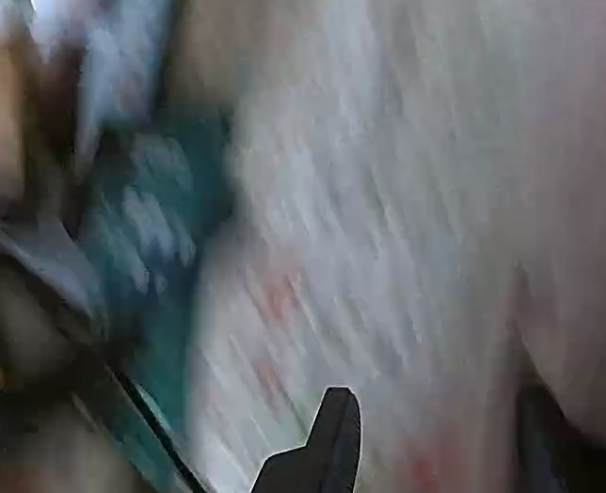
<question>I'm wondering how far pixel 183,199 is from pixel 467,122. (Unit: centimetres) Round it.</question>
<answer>33</answer>
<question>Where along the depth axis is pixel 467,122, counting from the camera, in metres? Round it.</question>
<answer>0.19</answer>
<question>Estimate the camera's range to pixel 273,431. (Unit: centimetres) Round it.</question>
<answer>29</answer>
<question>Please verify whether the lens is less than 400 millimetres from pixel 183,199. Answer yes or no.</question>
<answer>No</answer>
